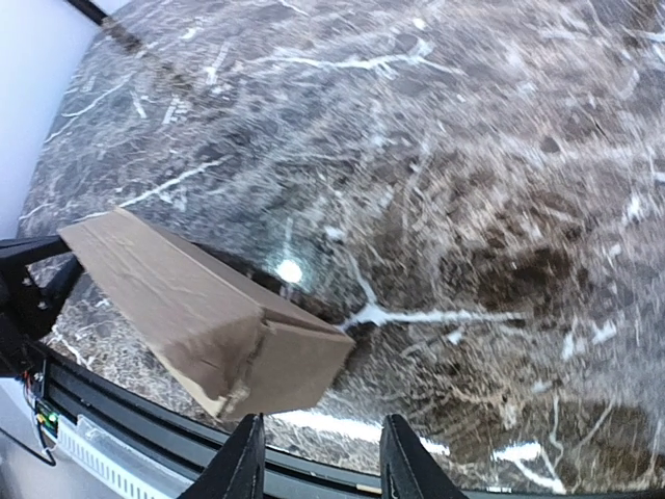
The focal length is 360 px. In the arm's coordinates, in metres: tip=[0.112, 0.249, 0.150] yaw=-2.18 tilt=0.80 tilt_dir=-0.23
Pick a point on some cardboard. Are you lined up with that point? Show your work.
Cardboard: at (247, 352)
Going straight down, the gripper lands at: (400, 384)
Error right in the image ≈ -0.045 m
Error up in the image ≈ 0.022 m
Image right, in the arm's axes = (cos(yaw), sin(yaw)) = (cos(-2.18), sin(-2.18)) = (-0.572, -0.820)
Image up, in the arm's axes = (-sin(yaw), cos(yaw)) = (0.820, -0.572)
Move = error right × image right + error up × image up = -0.045 × (-0.572, -0.820) + 0.022 × (0.820, -0.572) = (0.044, 0.024) m
Goal = tip + move = (0.112, 0.249) + (0.044, 0.024) = (0.156, 0.273) m
Distance to move = √(0.044² + 0.024²) = 0.050 m
Lined up (within 0.02 m)? 0.050 ≥ 0.02, so no
